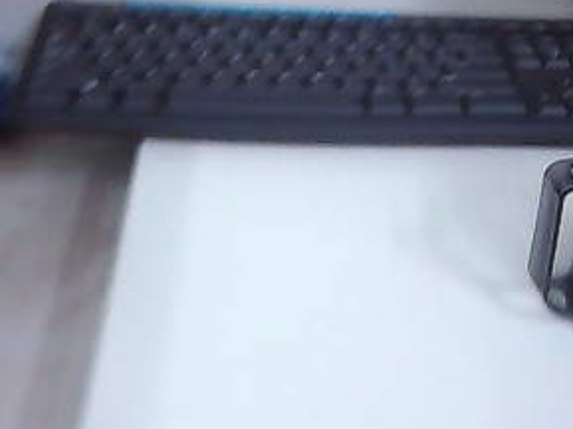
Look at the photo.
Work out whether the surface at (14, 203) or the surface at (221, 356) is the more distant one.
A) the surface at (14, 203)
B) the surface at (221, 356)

A

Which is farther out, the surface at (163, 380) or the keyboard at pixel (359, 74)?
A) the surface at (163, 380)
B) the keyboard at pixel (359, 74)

B

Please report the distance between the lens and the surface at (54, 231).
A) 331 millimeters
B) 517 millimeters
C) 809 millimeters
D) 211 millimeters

B

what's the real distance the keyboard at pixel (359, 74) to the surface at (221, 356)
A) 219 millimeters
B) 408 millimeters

A

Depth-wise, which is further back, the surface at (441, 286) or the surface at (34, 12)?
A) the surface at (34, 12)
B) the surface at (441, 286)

A

